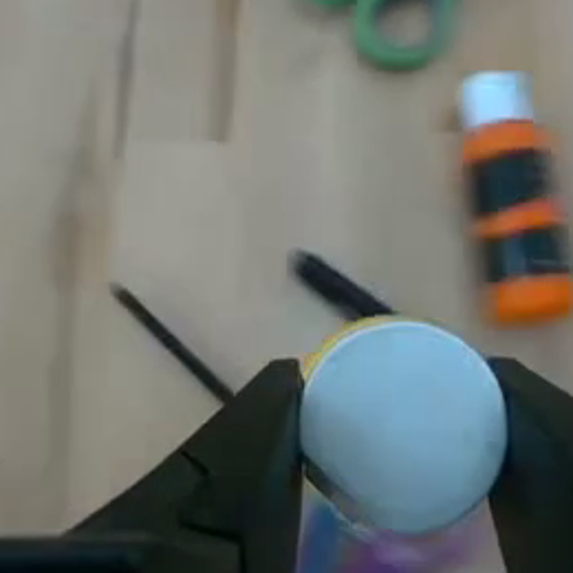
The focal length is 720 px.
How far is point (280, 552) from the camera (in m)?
0.078
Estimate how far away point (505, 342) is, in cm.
28.7
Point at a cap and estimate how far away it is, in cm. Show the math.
Position in the image: (494, 91)
Opposite edges: (461, 103), (529, 92)
Size in the image = √((529 − 461)² + (103 − 92)²) = 69 px
Real size ≈ 2.7 cm
Depth = focal length × real size / size in the image = 720 × 2.7 / 69 = 28.2 cm
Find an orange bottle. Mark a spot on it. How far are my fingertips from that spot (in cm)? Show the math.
Where the fingertips would meet: pixel (394, 386), depth ≈ 11.0 cm
Orange bottle: pixel (521, 230), depth ≈ 26.5 cm
Ahead = object depth − fingertip depth = 26.5 − 11.0 = 15.5 cm
Right of the fingertips ≈ 6.2 cm
Down from the fingertips ≈ -3.1 cm
Total distance = √(ahead² + right² + down²) = √(15.5² + 6.2² + (-3.1)²) = 17.0 cm
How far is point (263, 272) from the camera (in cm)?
28.2
